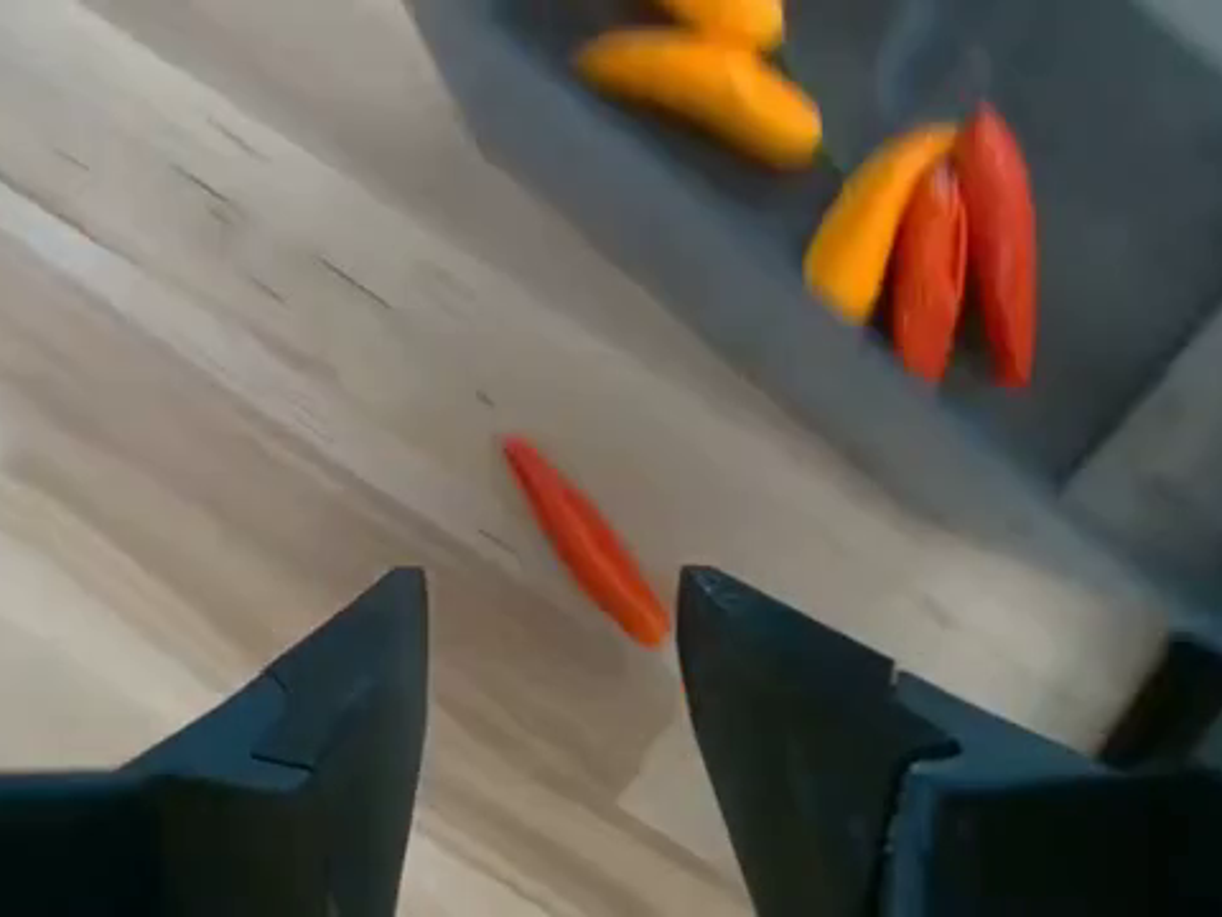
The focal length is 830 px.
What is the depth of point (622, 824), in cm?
19.8
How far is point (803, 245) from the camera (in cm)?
19.4
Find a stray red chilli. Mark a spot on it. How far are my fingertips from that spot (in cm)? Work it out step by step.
Where the fingertips would meet: at (574, 604), depth ≈ 10.9 cm
Stray red chilli: at (584, 541), depth ≈ 19.1 cm
Ahead = object depth − fingertip depth = 19.1 − 10.9 = 8.2 cm
Right of the fingertips ≈ 1.0 cm
Down from the fingertips ≈ -0.1 cm
Distance = √(ahead² + right² + down²) = √(8.2² + 1.0² + (-0.1)²) = 8.3 cm
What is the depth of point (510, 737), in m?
0.198
